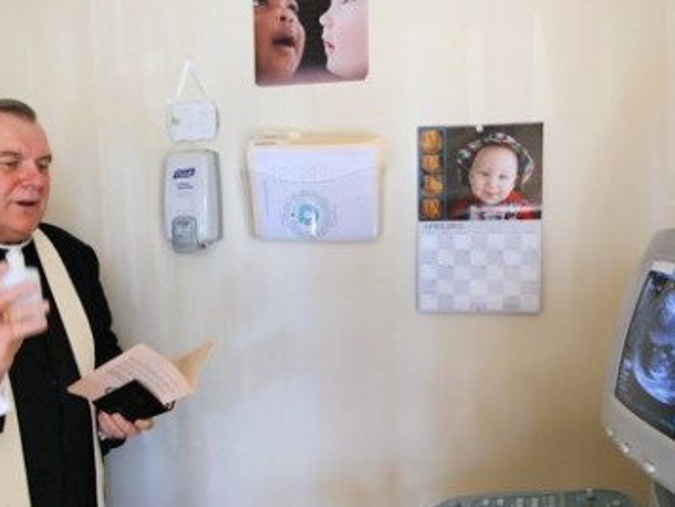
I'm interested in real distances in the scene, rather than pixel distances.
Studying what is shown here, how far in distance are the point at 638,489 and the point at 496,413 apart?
0.34 m

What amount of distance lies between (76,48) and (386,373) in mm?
1184

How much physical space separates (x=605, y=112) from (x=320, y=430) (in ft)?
3.24

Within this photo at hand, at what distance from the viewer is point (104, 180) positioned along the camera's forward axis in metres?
1.82

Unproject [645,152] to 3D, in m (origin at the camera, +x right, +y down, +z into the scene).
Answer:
(0.64, -0.21, 1.43)

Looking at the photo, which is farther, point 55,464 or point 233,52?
point 233,52

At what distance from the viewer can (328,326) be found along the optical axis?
166cm

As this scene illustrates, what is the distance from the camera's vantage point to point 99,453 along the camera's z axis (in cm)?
152

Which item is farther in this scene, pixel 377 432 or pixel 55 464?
pixel 377 432

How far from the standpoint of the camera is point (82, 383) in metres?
1.25

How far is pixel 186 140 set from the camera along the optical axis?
1727 mm

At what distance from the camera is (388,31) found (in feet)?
5.14

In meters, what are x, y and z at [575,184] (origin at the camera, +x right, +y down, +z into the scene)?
(0.51, -0.15, 1.48)

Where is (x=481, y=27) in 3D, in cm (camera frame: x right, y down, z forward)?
(31, -49, 151)

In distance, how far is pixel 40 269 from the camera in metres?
1.47

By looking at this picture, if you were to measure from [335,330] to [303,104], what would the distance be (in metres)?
0.55

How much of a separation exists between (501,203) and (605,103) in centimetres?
29

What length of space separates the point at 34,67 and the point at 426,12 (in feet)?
3.52

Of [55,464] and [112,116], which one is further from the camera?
[112,116]

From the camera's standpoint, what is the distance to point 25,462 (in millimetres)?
1320

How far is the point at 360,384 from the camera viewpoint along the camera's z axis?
1.64 metres
